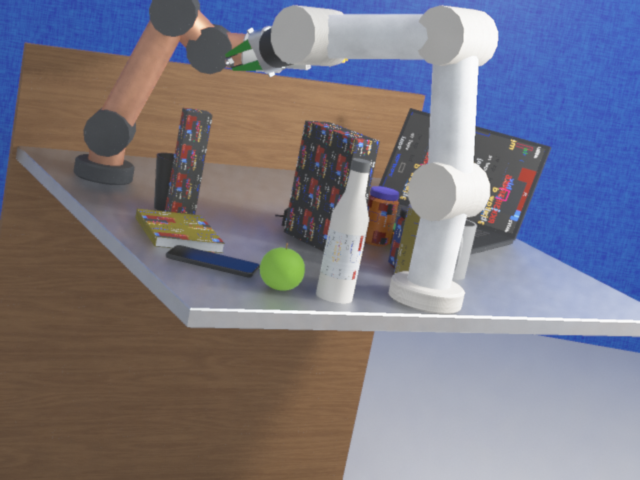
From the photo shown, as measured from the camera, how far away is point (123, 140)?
252.2cm

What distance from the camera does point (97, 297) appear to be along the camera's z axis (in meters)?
2.920

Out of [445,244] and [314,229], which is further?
[314,229]

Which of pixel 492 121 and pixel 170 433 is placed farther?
pixel 492 121

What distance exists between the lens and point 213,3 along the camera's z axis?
475.5 centimetres

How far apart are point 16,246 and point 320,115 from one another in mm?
778

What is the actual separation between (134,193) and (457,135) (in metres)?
0.744

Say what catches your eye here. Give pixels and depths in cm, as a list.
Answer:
- jar (381, 215): 245.7 cm
- book (178, 230): 223.0 cm

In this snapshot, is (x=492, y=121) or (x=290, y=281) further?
(x=492, y=121)

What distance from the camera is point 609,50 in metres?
4.855

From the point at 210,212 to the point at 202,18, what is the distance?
386 millimetres

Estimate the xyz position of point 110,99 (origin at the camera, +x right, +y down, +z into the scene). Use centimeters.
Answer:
(-41.7, -28.0, 253.0)

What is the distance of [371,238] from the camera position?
2.469 metres

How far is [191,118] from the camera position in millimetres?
2315

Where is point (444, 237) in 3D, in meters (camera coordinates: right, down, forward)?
(0.205, -0.004, 2.093)

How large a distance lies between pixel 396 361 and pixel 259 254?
7.512ft

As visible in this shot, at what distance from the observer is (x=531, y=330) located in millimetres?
2199

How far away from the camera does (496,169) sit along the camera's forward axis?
9.153 ft
